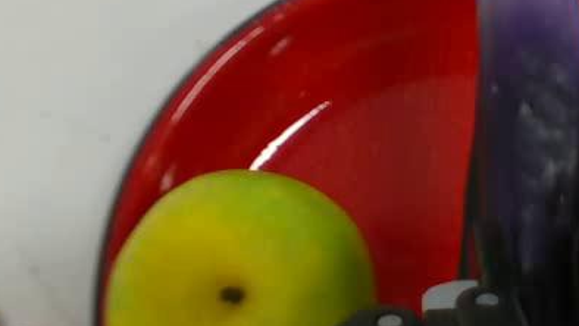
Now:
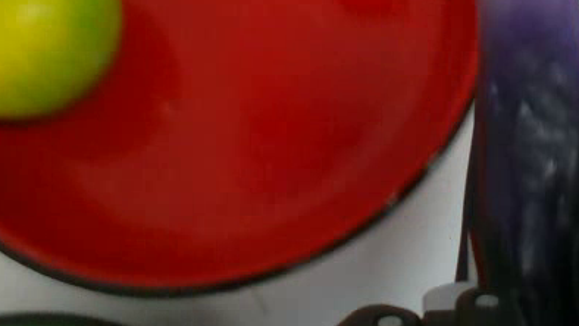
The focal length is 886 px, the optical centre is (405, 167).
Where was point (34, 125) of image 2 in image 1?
out of view
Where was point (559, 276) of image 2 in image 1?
moved
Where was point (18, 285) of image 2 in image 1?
out of view
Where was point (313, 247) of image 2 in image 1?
out of view
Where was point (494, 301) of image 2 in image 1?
on the gripper
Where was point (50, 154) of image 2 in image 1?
out of view
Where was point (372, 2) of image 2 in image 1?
out of view
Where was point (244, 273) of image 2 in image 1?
out of view
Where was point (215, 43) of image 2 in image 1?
out of view
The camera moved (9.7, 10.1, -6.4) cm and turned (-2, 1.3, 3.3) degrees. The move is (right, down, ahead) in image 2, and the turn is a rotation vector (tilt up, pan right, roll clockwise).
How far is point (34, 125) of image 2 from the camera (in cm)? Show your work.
Same point in image 1: out of view, so can't triangulate
Estimated depth ≈ 36.9 cm
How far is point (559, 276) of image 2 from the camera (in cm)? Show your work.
Same point in image 1: it moved, so can't triangulate
Estimated depth ≈ 18.7 cm
